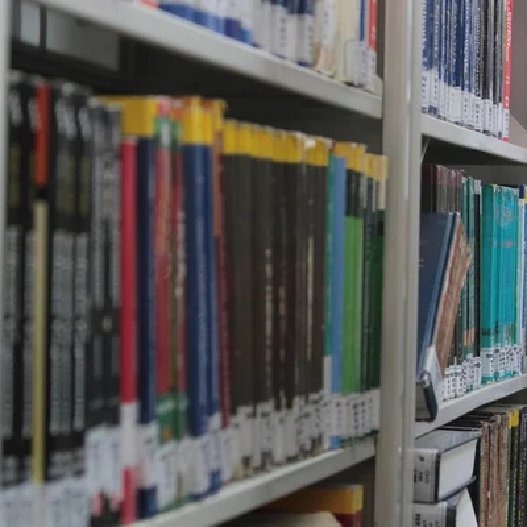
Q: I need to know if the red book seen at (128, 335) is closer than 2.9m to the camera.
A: yes
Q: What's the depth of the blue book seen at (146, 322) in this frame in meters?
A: around 1.27m
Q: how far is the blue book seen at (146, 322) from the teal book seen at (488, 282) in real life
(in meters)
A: around 0.88m
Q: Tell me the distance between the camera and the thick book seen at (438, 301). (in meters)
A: around 1.82m
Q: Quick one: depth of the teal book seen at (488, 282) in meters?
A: around 2.08m
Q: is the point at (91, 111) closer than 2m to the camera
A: yes
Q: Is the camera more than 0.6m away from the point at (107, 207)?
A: yes
